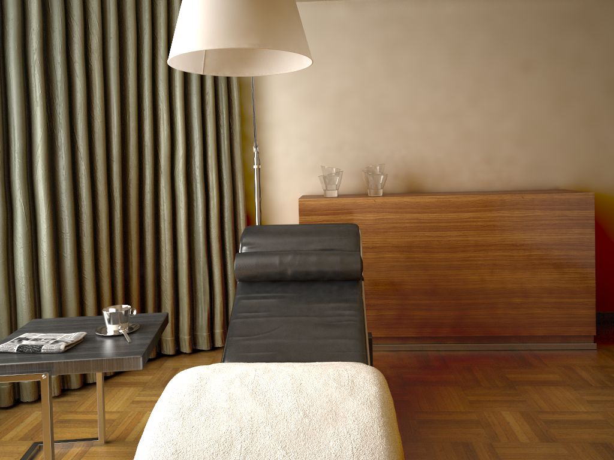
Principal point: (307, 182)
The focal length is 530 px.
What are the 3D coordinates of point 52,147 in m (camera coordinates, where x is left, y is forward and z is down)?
(1.25, 2.60, -0.17)

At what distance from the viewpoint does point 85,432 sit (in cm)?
221

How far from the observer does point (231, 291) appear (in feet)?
10.5

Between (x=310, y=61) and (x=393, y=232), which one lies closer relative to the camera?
(x=310, y=61)

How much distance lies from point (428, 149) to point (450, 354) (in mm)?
1279

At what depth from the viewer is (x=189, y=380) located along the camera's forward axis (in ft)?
4.72

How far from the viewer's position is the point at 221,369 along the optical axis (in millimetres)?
1518

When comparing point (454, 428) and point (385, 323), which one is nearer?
point (454, 428)

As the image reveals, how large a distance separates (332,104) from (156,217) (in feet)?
4.36

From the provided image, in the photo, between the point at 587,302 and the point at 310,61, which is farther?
the point at 587,302

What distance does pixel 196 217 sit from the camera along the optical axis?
3.12 metres

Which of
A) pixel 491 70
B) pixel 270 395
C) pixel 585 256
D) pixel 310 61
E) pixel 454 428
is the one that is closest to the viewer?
pixel 270 395

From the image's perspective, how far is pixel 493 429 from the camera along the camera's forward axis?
2.14 meters

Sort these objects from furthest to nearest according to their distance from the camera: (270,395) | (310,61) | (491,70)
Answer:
(491,70) → (310,61) → (270,395)

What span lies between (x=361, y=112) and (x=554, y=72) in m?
1.26

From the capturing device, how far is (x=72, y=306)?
8.53 feet

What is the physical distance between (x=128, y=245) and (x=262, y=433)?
74.3 inches

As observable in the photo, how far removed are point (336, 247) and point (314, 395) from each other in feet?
3.72

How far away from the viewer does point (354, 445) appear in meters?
1.20

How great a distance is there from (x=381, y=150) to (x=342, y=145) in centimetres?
26

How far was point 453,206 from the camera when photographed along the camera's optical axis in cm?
302

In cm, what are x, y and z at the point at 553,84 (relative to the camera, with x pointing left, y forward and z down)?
(-158, 340, -63)

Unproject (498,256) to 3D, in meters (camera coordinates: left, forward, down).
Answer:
(-1.09, 3.02, 0.42)
